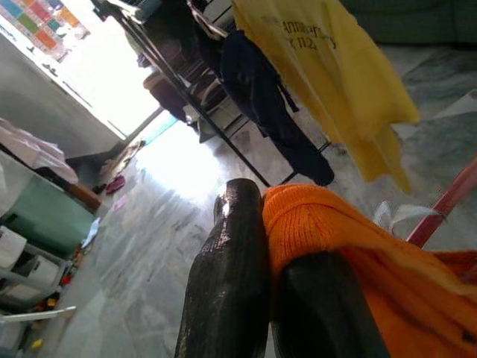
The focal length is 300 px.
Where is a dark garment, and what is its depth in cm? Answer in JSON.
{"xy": [249, 77], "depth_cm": 56.3}
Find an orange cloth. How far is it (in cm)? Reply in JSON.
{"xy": [422, 309], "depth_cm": 9.4}
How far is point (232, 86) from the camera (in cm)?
59.8
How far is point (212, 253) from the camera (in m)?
0.061
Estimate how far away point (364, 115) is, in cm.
62.8
